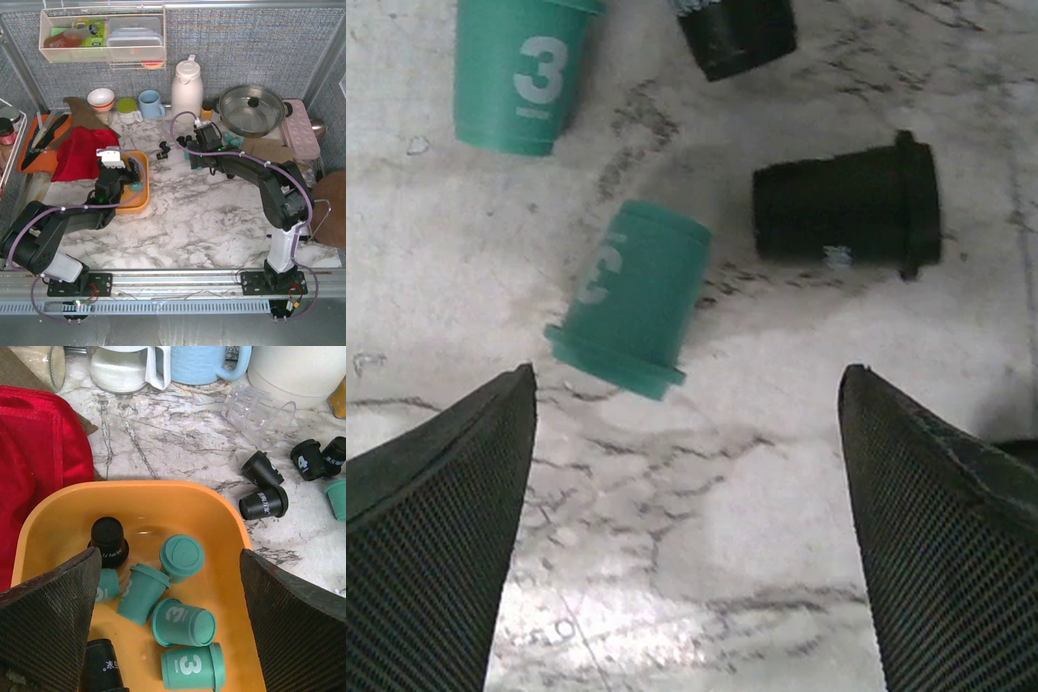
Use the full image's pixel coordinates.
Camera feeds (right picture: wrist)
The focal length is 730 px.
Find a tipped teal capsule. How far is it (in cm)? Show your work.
Location: (635, 299)
Opposite edges: (603, 380), (674, 213)
Size in pixels = sqrt((674 - 603)**2 + (380 - 213)**2) = 181 px
Real size ~ 4.2 cm
Depth = focal length * real size / size in pixels = 730 * 4.2 / 181 = 16.9 cm
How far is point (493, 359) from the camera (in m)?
0.20
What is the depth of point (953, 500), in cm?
8.3
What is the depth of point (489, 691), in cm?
21.2
